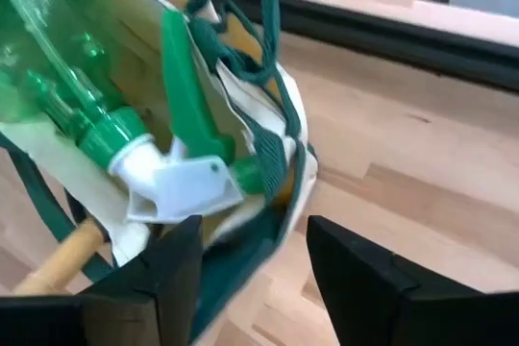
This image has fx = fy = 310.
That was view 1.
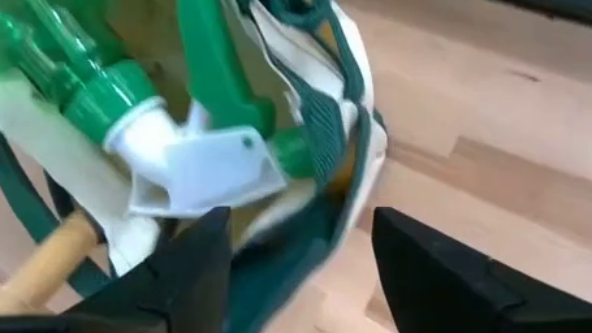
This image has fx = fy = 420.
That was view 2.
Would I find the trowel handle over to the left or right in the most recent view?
left
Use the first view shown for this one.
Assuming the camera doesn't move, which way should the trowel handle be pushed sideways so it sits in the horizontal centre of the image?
right
